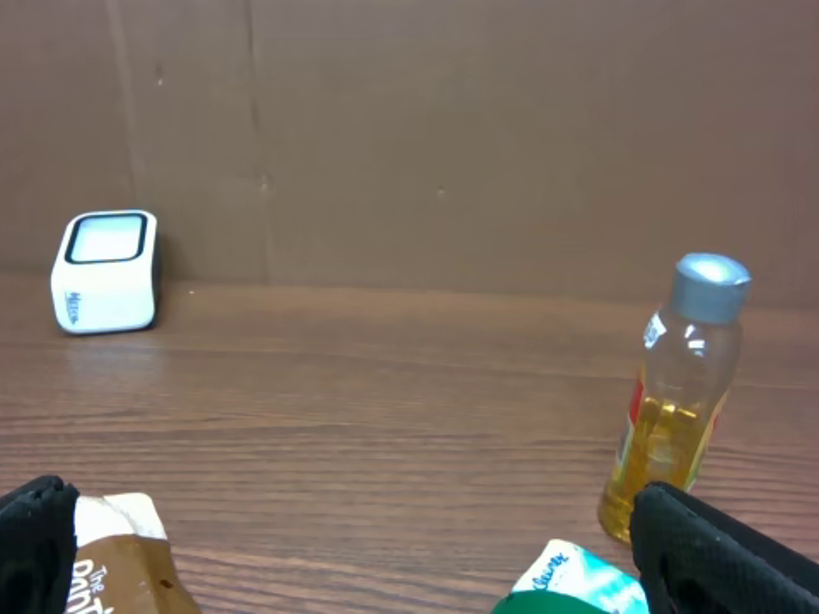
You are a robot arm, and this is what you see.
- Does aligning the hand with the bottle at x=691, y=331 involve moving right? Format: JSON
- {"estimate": true}
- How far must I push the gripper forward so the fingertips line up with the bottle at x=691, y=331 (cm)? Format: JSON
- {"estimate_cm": 16}
